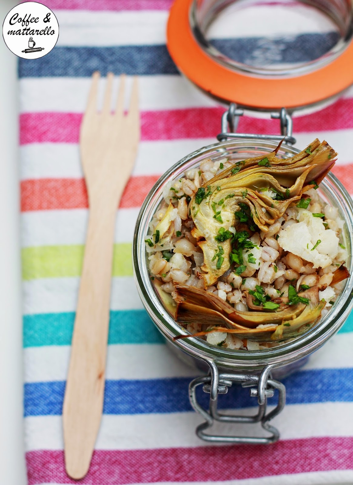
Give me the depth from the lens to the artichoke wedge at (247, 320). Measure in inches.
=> ~9.0 in
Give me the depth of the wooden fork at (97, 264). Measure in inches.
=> ~11.8 in
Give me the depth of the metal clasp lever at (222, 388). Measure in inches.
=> ~9.6 in
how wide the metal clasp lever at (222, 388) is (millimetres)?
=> ~33 mm
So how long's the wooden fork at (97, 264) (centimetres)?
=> ~17.0 cm
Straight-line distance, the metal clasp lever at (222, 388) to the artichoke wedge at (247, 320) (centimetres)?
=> ~3.0 cm
